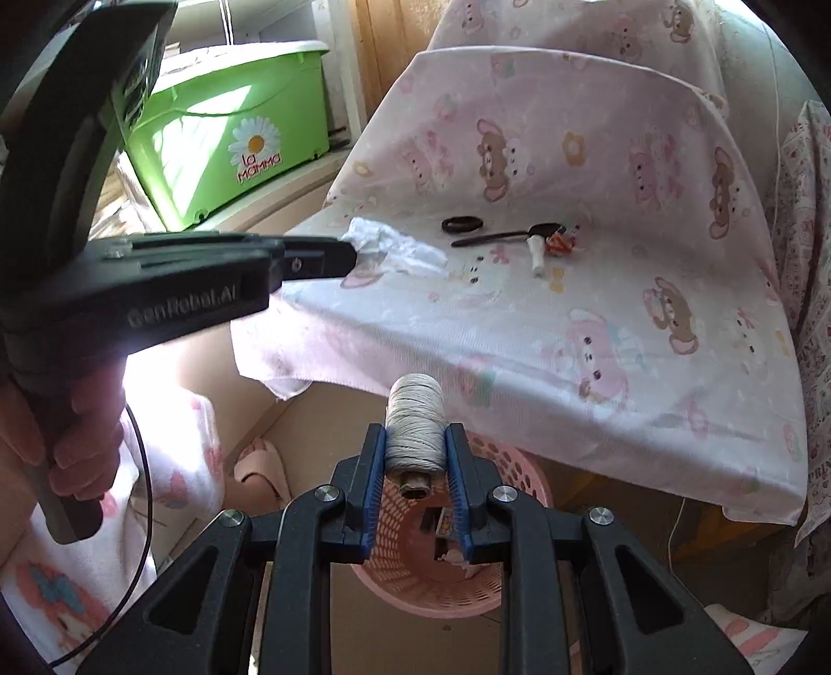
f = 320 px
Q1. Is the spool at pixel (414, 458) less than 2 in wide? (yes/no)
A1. yes

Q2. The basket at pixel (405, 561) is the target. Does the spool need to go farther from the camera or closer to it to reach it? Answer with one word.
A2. farther

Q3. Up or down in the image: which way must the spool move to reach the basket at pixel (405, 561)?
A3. down

